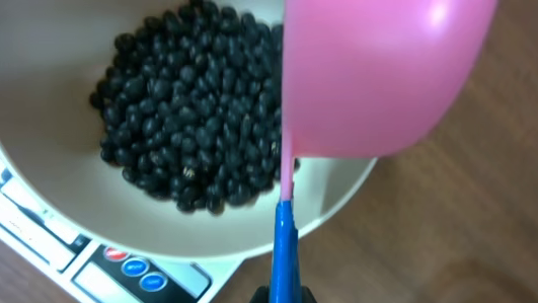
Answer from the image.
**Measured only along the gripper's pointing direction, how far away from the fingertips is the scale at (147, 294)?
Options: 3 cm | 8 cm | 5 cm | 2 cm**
8 cm

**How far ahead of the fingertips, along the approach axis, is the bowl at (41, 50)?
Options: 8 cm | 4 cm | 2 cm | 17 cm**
8 cm

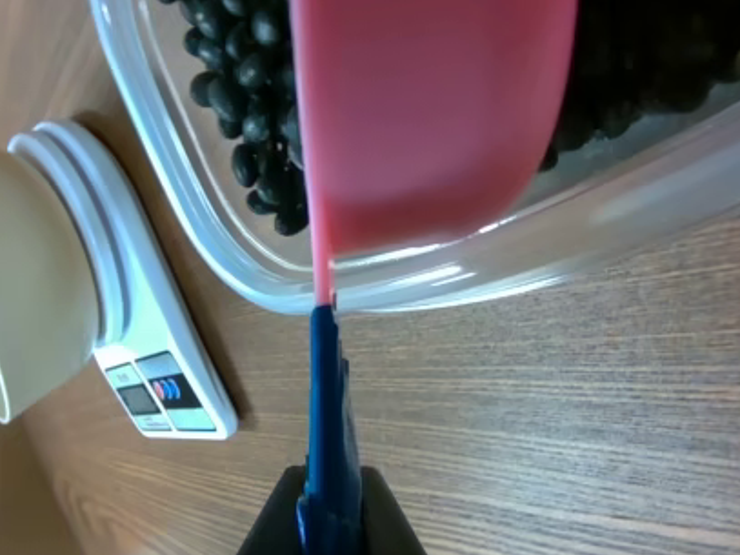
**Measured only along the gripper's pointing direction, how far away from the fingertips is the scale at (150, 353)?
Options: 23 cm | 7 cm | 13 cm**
23 cm

